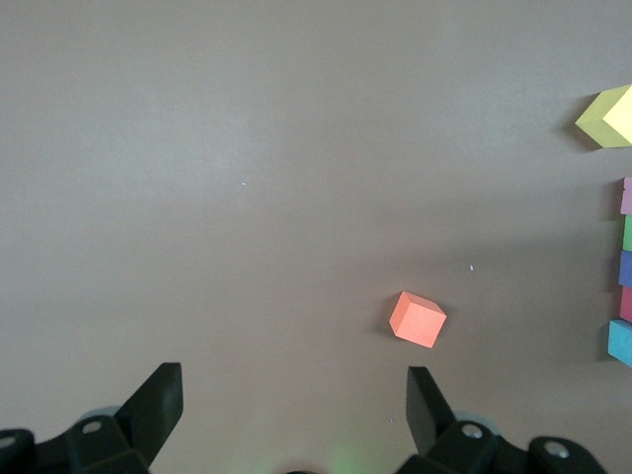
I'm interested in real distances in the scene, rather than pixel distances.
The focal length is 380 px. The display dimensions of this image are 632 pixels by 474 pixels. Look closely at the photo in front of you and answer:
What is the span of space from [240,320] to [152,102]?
37.9 cm

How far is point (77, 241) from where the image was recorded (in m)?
0.630

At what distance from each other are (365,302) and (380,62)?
0.384m

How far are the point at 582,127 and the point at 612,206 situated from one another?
14.3cm

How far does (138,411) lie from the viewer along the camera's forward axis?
0.115m

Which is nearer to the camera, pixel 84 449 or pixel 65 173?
pixel 84 449

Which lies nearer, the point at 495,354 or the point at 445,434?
the point at 445,434

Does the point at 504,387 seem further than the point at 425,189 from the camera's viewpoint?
Yes

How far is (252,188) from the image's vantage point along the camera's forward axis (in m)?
0.615

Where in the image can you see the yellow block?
[610,118]

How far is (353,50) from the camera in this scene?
0.578m

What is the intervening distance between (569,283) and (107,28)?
847 mm

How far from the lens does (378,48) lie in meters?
0.577

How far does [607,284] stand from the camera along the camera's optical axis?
649 millimetres

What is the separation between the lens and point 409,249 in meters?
0.636

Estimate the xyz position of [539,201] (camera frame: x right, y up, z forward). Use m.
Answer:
(0.361, 0.064, 0.622)

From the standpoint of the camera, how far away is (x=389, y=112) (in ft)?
1.951

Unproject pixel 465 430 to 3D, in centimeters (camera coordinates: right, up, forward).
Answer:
(4.0, -5.2, 10.5)
